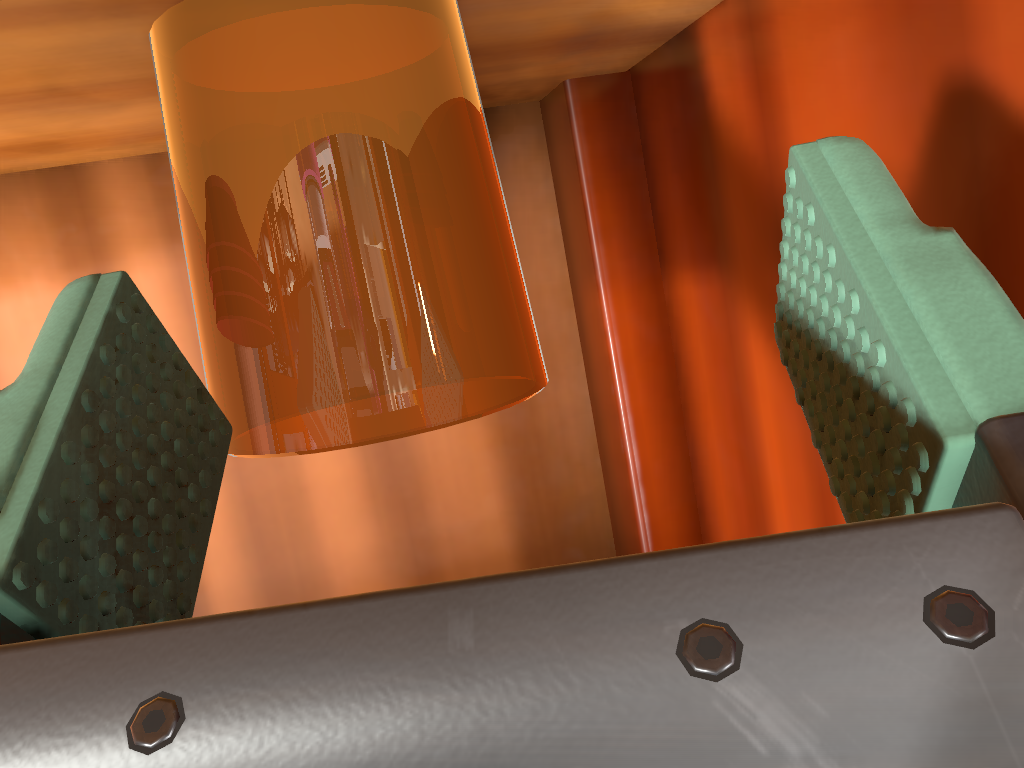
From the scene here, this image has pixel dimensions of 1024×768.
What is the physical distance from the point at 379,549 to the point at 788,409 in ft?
0.55

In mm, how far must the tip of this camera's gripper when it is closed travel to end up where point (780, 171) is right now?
130

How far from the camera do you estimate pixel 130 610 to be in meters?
0.11

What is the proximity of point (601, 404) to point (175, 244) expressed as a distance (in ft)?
0.56

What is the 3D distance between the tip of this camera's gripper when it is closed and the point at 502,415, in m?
0.21

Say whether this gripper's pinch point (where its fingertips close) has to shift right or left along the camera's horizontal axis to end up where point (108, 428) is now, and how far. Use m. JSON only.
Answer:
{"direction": "left", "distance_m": 0.047}

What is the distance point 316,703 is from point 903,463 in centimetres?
6.4

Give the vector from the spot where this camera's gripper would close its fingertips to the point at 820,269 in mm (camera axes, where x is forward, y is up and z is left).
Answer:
(-23, 2, -46)

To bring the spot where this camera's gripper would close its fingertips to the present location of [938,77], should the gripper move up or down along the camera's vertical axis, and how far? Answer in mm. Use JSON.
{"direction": "up", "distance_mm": 49}

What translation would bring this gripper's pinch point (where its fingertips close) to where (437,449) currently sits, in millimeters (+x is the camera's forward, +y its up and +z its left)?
(199, -38, 23)

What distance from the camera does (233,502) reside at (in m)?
0.31

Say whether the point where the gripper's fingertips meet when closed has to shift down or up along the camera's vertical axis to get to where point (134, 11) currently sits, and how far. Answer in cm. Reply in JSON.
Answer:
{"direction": "up", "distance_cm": 6.0}

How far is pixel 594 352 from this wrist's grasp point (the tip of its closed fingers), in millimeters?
199

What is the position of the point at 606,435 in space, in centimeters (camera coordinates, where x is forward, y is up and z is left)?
(33.2, -2.1, -3.8)

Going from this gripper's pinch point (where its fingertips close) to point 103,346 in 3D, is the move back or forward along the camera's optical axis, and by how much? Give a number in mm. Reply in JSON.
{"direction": "back", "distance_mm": 19}

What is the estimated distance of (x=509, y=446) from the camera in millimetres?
337

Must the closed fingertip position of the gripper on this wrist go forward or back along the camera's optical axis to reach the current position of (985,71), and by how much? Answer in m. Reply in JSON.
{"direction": "forward", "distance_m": 0.024}

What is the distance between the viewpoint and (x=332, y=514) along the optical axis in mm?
322

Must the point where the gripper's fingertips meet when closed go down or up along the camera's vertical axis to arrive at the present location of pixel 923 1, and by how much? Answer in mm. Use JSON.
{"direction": "up", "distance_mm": 64}

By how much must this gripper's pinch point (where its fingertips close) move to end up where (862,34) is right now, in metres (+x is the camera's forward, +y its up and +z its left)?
(0.053, 0.065, -0.083)
